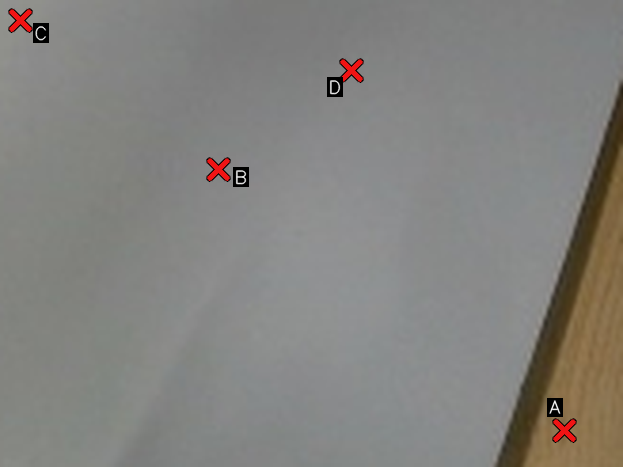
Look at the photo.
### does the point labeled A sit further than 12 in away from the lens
No

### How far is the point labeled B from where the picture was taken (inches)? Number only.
7.0

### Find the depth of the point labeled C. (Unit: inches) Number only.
7.9

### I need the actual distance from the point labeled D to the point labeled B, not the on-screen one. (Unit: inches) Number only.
1.7

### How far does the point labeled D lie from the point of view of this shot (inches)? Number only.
7.7

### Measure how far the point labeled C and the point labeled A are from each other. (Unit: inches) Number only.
6.1

